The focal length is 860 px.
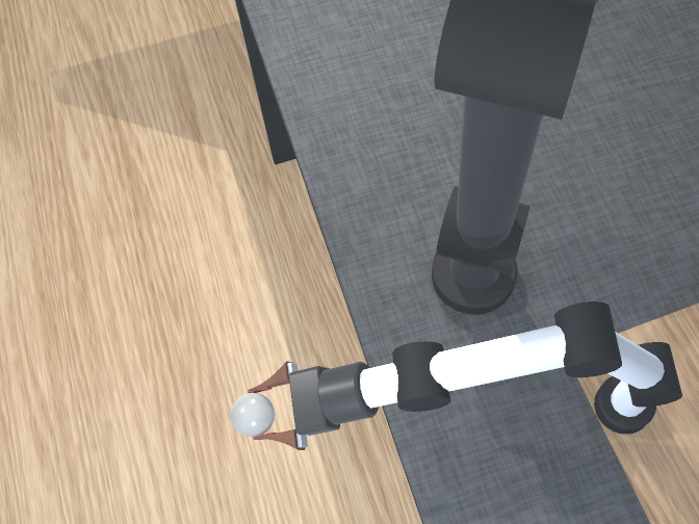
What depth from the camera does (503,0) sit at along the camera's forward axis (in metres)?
0.66

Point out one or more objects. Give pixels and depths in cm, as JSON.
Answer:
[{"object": "ball", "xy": [252, 414], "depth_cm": 108.3}]

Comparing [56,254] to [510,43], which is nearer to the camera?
[510,43]

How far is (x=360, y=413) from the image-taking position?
3.367ft

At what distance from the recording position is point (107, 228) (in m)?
2.11

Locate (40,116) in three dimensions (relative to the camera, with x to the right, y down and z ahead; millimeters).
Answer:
(-811, -380, 2258)

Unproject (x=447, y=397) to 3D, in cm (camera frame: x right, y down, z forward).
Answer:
(11.4, 15.8, 99.4)

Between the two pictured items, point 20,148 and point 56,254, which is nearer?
point 56,254

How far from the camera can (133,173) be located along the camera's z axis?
2.17 meters

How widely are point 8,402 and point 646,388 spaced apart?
1436mm

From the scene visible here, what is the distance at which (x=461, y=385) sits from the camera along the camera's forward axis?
98.8 centimetres

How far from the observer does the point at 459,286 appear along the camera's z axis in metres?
1.29

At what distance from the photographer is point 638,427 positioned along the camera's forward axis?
1.19 m

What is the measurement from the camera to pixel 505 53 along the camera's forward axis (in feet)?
2.16

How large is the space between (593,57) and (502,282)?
0.49 m

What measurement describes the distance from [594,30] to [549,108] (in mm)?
942

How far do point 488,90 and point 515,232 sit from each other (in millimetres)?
477
